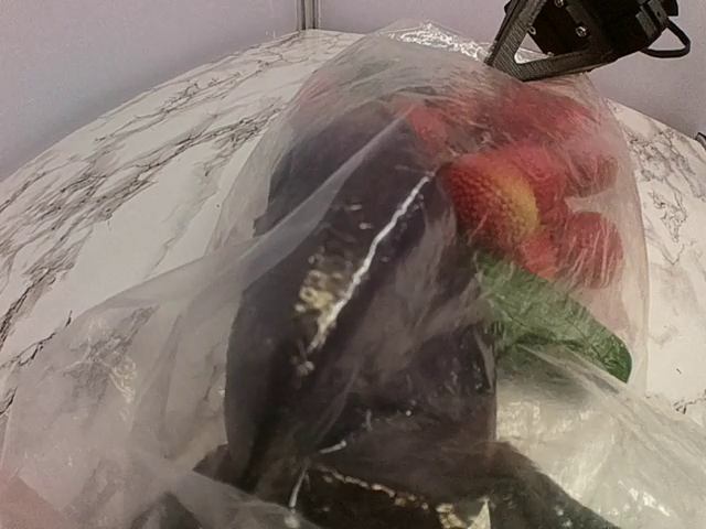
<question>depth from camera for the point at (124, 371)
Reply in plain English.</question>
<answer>Relative to the camera, the point at (124, 371) sits at a depth of 14.0 centimetres.</answer>
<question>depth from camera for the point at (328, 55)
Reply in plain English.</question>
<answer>Relative to the camera, the point at (328, 55) sits at a depth of 45.0 centimetres.</answer>
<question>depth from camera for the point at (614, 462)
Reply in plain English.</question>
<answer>Relative to the camera, the point at (614, 462) sits at a depth of 11.4 centimetres.</answer>
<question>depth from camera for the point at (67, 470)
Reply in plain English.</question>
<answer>Relative to the camera, the point at (67, 470) sits at a depth of 10.6 centimetres.</answer>
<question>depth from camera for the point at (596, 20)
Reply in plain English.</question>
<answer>Relative to the camera, the point at (596, 20) sits at a depth of 14.9 centimetres.</answer>
